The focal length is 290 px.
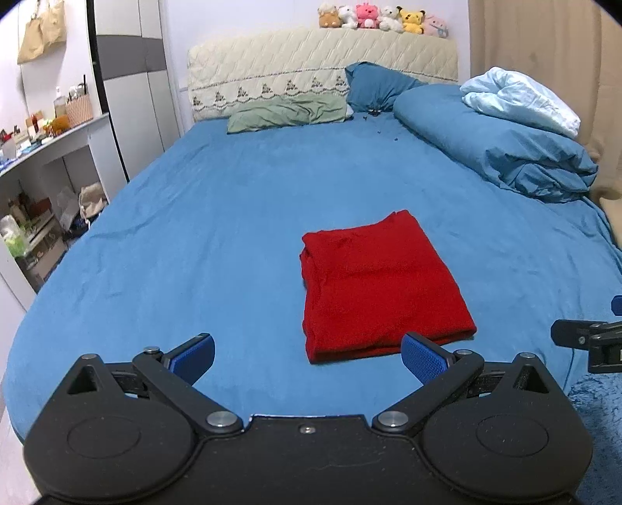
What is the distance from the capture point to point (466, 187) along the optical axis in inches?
25.19

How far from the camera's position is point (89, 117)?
0.84m

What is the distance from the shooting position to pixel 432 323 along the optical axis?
32.5 centimetres

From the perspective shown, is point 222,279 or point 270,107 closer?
point 222,279

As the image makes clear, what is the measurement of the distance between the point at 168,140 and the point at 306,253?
165.0 centimetres

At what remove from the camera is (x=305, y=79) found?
4.800 ft

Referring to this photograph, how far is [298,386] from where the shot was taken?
11.62 inches

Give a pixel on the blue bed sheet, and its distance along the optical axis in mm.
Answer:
(194, 241), 547 mm

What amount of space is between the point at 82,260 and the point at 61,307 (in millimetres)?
161

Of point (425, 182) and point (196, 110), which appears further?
point (196, 110)

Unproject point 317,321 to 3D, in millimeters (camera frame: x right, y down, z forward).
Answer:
(11, 64, 340)

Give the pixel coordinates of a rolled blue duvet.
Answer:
(502, 144)

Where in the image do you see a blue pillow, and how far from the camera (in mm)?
(377, 86), 1353 mm

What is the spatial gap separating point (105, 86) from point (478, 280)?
1563 millimetres

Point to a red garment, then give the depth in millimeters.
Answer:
(379, 288), 379 millimeters

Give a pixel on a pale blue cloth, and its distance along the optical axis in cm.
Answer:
(521, 99), 55.9 cm

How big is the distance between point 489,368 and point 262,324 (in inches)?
12.34

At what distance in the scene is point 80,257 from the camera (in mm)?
525

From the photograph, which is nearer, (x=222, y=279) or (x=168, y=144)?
(x=222, y=279)

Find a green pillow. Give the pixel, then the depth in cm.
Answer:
[288,113], 126.3 cm

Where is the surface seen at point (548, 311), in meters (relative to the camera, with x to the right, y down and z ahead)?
(0.372, 0.067, 0.329)

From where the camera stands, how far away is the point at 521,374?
0.246 ft

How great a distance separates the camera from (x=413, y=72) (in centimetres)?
141.5
